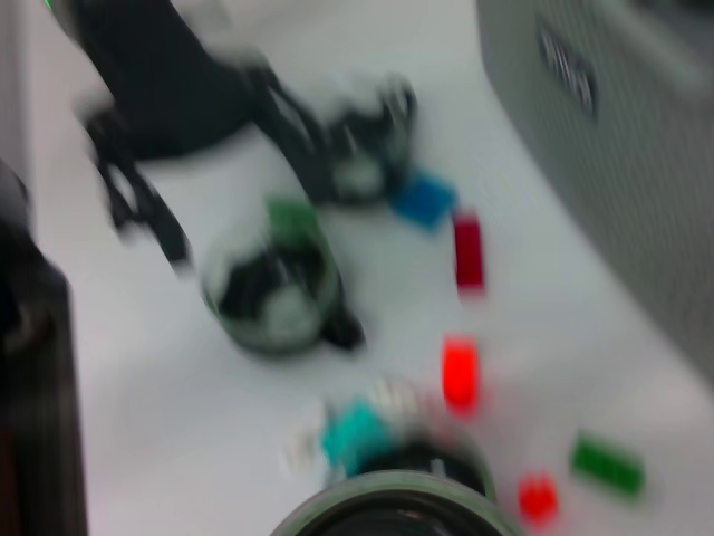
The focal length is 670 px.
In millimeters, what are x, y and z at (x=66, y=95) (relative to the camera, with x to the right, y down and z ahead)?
(-263, -156, 604)

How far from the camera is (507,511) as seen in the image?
32.9 centimetres

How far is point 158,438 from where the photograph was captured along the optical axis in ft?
1.290

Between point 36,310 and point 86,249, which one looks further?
point 36,310

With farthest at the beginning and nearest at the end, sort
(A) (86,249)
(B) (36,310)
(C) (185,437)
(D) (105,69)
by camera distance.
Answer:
1. (B) (36,310)
2. (A) (86,249)
3. (C) (185,437)
4. (D) (105,69)

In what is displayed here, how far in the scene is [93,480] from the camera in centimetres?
38.6

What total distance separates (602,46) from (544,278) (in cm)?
15.0

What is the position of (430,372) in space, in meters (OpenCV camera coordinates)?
(0.037, 0.057, 0.380)

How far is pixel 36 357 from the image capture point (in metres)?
1.427

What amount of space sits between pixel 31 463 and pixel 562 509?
1.225 meters

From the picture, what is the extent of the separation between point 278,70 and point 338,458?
0.338 metres

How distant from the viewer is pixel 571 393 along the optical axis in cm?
35.6

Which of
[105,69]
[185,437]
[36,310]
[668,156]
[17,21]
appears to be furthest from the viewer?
[36,310]

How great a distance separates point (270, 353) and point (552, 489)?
6.37 inches

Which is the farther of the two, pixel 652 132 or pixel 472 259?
pixel 472 259

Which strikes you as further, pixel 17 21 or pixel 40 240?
pixel 17 21

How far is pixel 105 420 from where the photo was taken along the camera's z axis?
0.408m

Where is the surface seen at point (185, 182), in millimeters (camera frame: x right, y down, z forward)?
(-134, -67, 510)

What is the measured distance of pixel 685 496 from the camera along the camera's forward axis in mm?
318

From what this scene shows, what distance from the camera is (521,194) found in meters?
0.435

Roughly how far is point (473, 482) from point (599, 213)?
15.3 cm

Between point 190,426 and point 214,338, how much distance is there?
57 millimetres

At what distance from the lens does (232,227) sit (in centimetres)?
47.5
